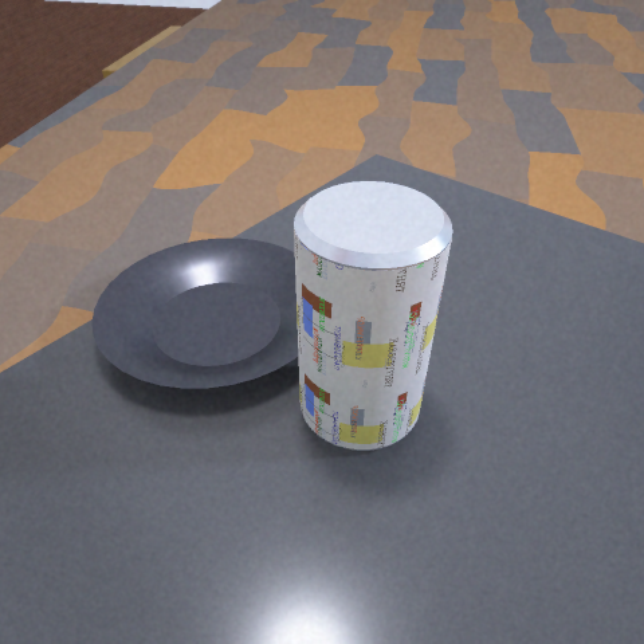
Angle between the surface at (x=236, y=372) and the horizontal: 29°
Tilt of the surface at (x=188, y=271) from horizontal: 29°
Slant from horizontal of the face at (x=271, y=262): 29°
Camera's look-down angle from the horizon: 41°
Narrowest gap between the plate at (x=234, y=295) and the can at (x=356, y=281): 6 mm
